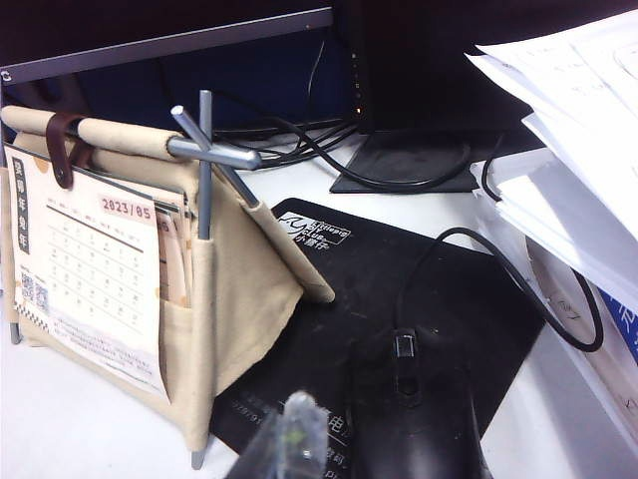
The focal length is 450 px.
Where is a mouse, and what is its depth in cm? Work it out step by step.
Pixel: (411, 416)
Edges: (346, 403), (473, 403)
Size in the image = 473 − 346 = 127 px
Actual size ≈ 5.7 cm
Depth = focal length × actual size / size in the image = 450 × 5.7 / 127 = 20.2 cm
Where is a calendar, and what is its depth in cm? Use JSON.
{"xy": [85, 239], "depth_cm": 24.1}
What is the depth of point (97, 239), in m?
0.234
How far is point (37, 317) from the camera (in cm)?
29.6
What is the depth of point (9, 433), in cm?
25.9
